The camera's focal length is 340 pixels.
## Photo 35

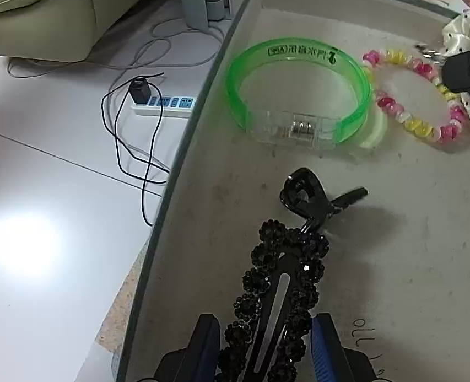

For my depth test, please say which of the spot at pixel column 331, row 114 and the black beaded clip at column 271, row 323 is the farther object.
spot at pixel column 331, row 114
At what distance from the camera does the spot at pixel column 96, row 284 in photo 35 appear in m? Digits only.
0.729
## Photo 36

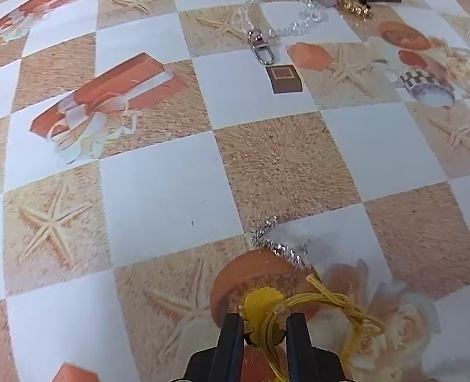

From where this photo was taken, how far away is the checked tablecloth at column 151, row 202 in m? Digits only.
0.170
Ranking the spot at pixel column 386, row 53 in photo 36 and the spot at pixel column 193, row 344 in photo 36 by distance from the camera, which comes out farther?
spot at pixel column 386, row 53 in photo 36
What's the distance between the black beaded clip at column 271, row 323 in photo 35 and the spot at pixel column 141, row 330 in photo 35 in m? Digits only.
0.048
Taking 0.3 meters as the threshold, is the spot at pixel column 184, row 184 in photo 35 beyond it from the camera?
No.
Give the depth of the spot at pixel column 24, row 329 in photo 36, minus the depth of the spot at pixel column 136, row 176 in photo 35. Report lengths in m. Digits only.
-0.700
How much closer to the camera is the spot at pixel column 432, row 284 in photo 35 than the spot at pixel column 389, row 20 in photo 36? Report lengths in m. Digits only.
0.128
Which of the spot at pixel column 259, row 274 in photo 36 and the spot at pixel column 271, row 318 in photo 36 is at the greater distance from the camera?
spot at pixel column 259, row 274 in photo 36
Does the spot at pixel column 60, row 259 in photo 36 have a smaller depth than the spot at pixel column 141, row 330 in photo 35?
No.
